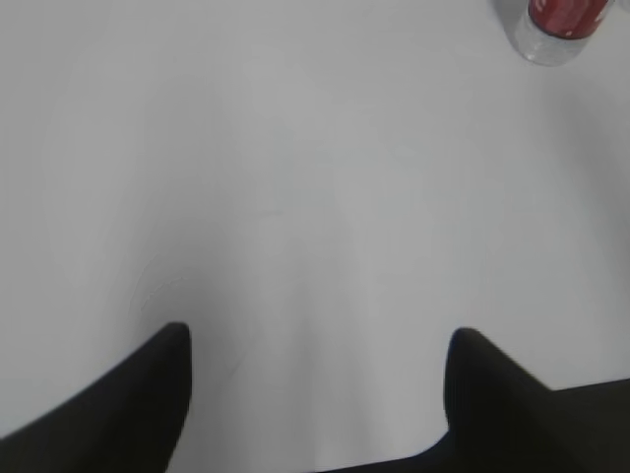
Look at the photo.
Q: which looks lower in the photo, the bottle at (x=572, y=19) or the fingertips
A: the fingertips
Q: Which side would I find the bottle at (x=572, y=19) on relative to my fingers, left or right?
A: right
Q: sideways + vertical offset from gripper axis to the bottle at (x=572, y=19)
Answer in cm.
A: 18.7 centimeters right, 8.8 centimeters up
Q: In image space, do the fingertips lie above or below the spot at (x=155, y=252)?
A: below
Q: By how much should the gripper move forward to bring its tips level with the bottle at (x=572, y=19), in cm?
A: 29.6 centimeters
